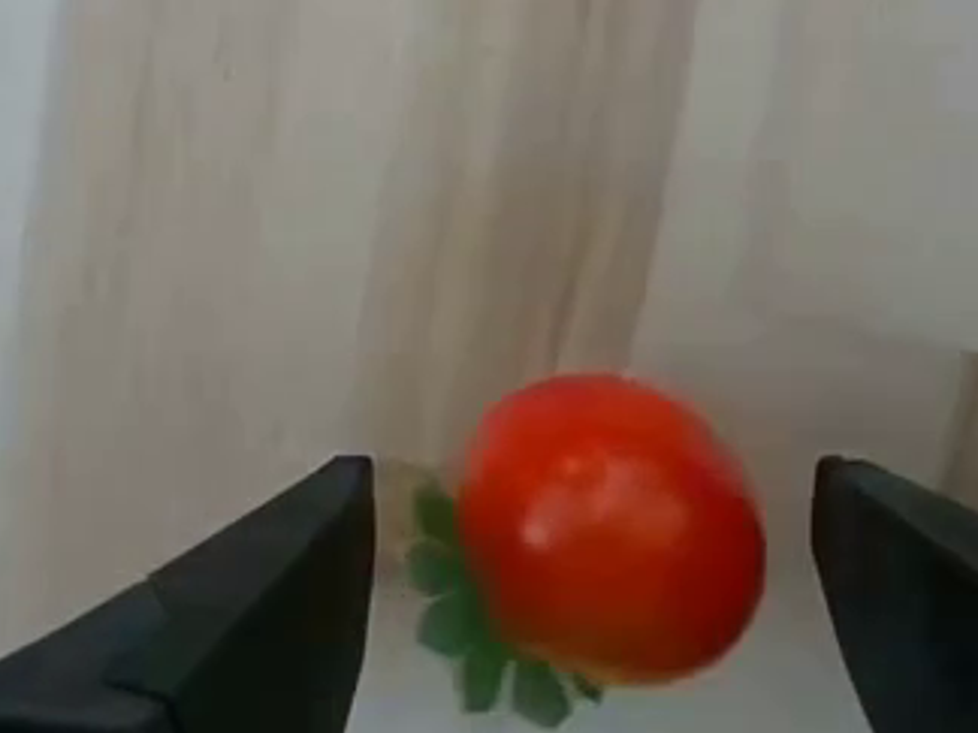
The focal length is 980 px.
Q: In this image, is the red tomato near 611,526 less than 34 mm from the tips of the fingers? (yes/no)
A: Yes
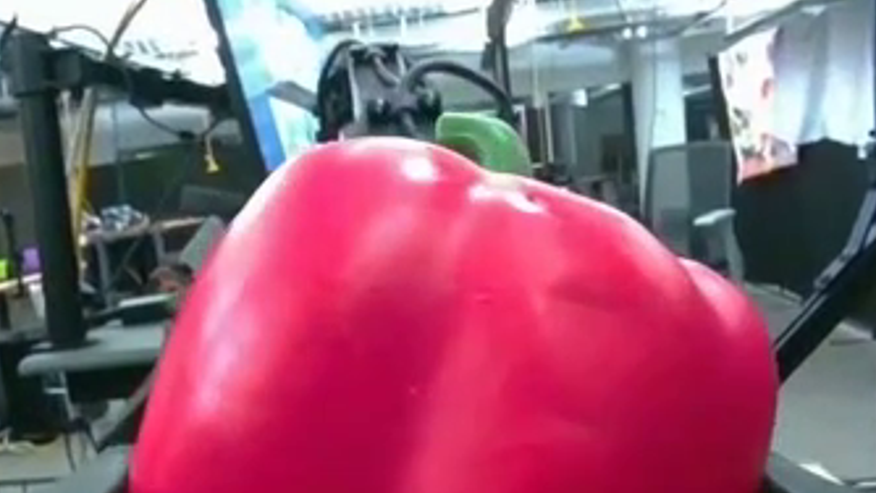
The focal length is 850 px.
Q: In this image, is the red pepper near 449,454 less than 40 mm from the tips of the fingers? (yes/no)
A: Yes
